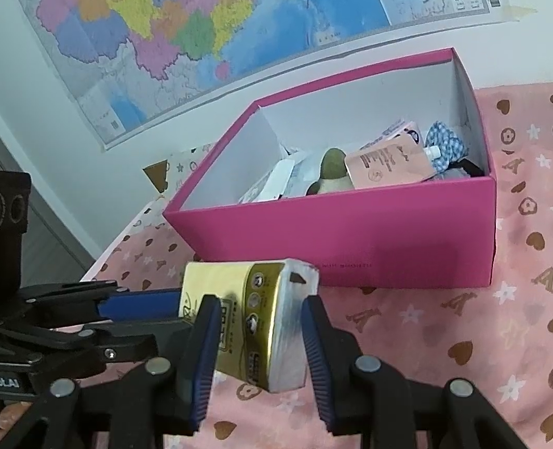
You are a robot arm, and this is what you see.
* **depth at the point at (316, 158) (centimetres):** 29
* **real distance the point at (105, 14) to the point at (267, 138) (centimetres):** 43
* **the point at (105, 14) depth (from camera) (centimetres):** 46
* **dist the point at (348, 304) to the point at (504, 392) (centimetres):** 15
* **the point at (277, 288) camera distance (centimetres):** 12
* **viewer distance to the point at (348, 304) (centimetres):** 26
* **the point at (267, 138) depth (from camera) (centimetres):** 47
